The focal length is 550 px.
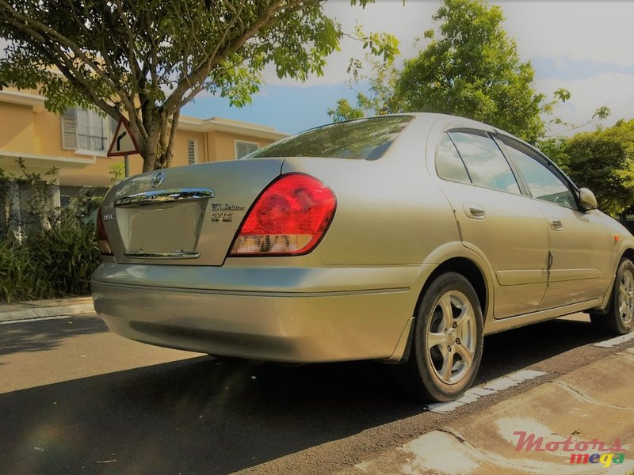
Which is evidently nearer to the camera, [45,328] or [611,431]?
[611,431]

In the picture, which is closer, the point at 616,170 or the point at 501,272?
the point at 501,272

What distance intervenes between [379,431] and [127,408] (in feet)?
4.45

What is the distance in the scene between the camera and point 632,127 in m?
26.2

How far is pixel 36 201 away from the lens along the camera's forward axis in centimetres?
862

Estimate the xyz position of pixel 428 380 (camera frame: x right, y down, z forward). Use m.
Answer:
(0.57, 0.73, 2.81)

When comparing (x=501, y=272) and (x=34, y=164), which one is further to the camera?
(x=34, y=164)

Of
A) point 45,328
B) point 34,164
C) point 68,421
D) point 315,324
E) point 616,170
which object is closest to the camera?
point 315,324

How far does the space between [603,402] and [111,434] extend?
2.65m

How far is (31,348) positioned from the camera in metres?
4.62

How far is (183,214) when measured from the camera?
2688 millimetres

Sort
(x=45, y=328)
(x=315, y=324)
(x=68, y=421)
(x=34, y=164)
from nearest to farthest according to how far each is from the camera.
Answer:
1. (x=315, y=324)
2. (x=68, y=421)
3. (x=45, y=328)
4. (x=34, y=164)

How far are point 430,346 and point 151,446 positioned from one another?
1.43m

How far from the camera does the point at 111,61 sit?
26.4 feet

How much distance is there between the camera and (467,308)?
3062 millimetres

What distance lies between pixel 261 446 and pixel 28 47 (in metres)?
7.77

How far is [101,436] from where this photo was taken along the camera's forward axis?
2564 mm

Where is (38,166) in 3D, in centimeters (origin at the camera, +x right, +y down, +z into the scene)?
(-697, -178, 1374)

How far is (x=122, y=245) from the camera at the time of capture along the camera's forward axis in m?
2.95

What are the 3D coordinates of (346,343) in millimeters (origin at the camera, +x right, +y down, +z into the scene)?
(133, 476, 2451)

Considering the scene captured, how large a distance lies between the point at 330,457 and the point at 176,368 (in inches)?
69.4

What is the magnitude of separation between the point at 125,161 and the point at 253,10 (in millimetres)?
2892

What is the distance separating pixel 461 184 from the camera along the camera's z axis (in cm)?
316
